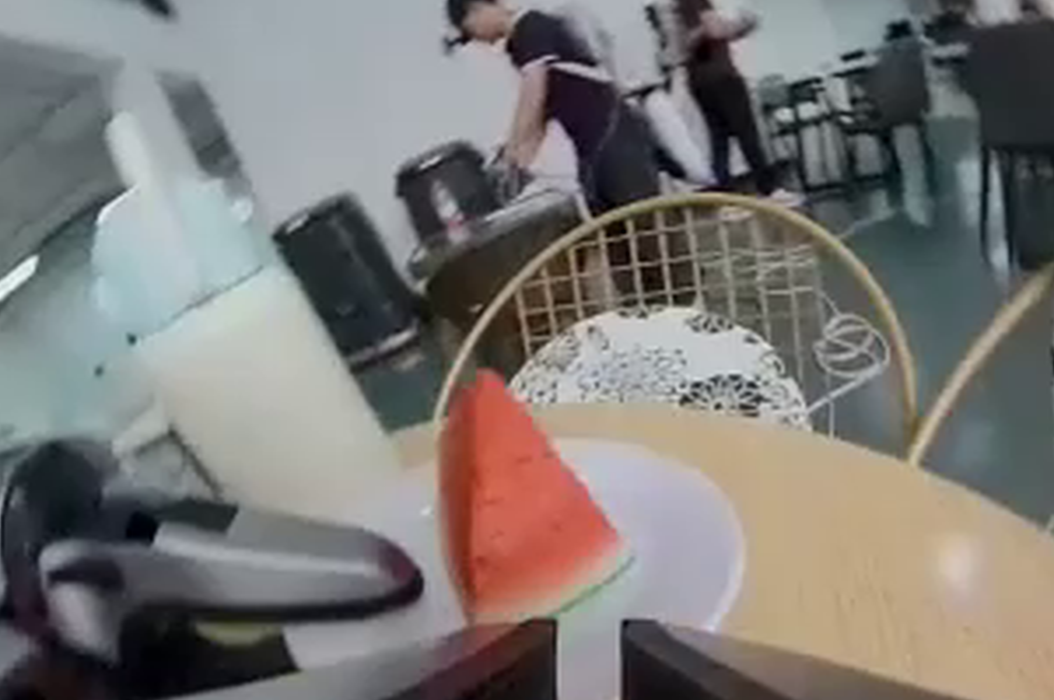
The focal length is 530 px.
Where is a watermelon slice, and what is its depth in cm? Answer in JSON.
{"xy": [530, 540], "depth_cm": 15.2}
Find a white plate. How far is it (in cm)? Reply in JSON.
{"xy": [677, 523], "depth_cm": 17.1}
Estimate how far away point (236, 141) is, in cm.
311.7
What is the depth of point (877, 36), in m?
4.087
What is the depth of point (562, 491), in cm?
15.7
